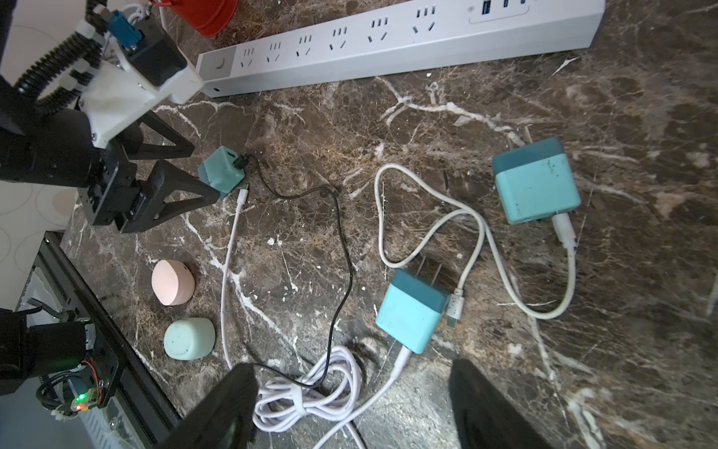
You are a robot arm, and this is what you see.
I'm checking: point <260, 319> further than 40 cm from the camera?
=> no
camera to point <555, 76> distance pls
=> around 0.210 m
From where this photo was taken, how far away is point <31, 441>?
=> around 0.442 m
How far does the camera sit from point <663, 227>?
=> around 0.173 m
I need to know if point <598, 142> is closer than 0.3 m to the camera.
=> yes
